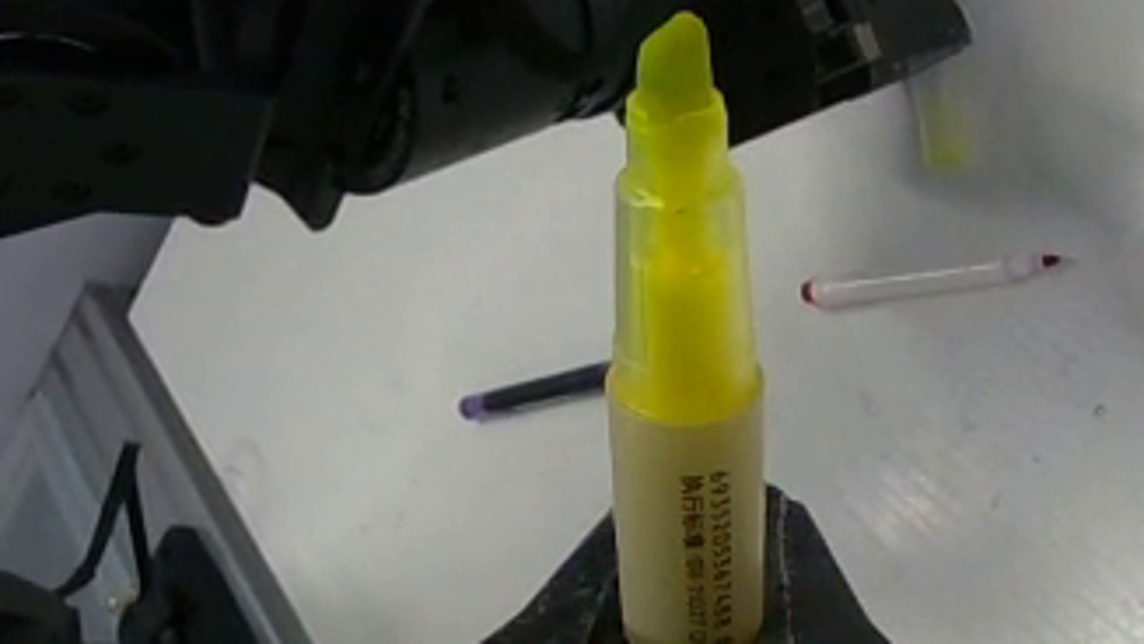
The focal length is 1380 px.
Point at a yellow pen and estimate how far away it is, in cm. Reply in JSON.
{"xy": [687, 372], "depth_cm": 9.2}
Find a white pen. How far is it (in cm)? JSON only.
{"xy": [827, 292], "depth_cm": 43.4}
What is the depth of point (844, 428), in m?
0.425
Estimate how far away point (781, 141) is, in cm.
46.3
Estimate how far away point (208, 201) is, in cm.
25.7
